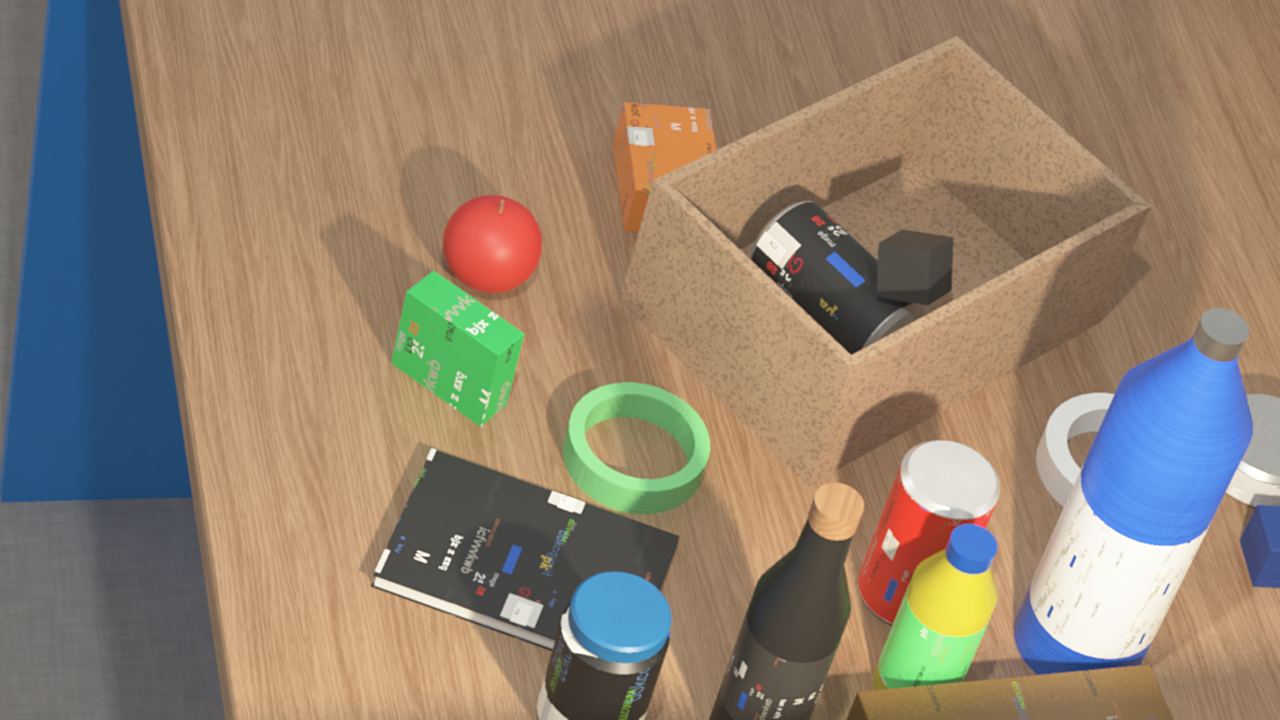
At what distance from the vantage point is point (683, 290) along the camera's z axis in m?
2.37

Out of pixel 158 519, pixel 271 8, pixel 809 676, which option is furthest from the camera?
pixel 158 519

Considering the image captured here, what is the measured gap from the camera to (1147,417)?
2111 millimetres

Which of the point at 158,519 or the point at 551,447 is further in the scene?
the point at 158,519

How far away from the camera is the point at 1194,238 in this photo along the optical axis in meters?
2.60

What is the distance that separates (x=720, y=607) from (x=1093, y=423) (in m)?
0.34

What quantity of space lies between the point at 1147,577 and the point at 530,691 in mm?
397

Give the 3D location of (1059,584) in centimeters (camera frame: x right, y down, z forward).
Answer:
(27.0, 14.4, 222.6)

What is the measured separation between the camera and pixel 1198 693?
7.532 ft

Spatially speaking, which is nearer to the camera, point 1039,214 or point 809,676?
point 809,676

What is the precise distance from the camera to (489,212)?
7.809ft

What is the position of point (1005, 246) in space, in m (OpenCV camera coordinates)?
(0.269, -0.084, 2.550)

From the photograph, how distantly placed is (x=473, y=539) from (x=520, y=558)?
0.03 m

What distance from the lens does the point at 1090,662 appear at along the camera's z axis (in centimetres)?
225.1

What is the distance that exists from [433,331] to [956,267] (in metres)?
0.43

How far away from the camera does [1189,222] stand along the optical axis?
2613mm

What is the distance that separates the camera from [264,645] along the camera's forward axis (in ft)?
7.12

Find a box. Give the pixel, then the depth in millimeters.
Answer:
(457, 348), 2300 millimeters

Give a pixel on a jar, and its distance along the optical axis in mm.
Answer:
(607, 651), 2083 mm
